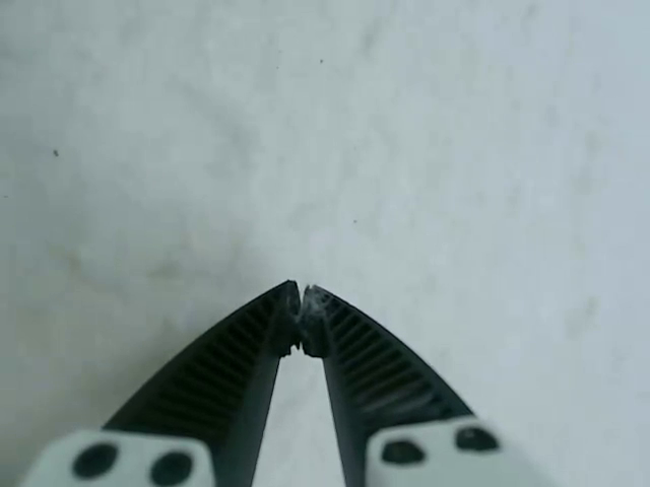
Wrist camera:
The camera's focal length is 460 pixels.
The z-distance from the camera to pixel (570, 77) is 0.190 m.
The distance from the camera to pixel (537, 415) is 0.165 m.
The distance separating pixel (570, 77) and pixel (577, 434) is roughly 0.140 m.
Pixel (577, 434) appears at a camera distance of 0.167 m.
